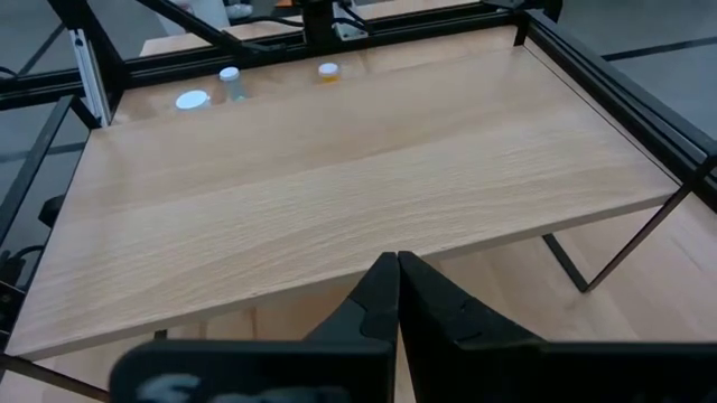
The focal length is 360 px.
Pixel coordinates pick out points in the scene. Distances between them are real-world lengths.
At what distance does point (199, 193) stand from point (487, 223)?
0.623 ft

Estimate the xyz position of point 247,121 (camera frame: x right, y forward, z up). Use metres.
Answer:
(-0.092, 0.297, 0.067)

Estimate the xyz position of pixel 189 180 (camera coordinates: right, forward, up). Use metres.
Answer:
(-0.120, 0.257, 0.016)

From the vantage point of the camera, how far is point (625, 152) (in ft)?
0.790

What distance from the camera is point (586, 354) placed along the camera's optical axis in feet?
0.111

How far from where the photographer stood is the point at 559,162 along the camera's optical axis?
0.240 meters

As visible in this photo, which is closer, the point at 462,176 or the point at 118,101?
the point at 462,176

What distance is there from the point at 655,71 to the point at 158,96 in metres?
2.420

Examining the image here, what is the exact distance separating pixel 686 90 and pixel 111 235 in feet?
8.168

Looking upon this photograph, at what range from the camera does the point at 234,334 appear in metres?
0.332

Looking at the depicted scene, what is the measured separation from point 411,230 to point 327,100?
0.490 feet

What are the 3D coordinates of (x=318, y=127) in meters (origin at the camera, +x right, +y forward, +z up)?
(-0.032, 0.285, 0.059)

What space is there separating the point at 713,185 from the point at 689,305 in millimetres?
146

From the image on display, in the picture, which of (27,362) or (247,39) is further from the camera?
(247,39)

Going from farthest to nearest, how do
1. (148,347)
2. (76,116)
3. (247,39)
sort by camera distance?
1. (247,39)
2. (76,116)
3. (148,347)

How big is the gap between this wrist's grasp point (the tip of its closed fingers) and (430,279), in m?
0.026

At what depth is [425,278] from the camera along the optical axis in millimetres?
84

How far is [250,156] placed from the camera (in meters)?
0.270

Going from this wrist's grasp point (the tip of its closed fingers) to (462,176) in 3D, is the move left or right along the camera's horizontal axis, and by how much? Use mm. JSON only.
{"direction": "right", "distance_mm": 58}

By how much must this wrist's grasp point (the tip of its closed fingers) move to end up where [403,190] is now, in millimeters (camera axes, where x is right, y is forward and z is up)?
(19, 126, 26)

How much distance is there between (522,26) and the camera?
1.098ft

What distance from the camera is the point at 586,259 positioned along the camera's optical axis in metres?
0.351

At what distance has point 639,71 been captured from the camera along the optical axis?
1.951 metres

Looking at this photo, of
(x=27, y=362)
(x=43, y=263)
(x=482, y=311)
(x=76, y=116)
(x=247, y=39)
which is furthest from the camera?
(x=247, y=39)

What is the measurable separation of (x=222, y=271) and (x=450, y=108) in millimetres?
205

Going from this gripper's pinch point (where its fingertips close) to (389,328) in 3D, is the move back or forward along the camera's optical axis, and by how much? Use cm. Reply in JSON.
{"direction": "back", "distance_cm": 4.8}

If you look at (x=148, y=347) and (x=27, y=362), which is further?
(x=27, y=362)
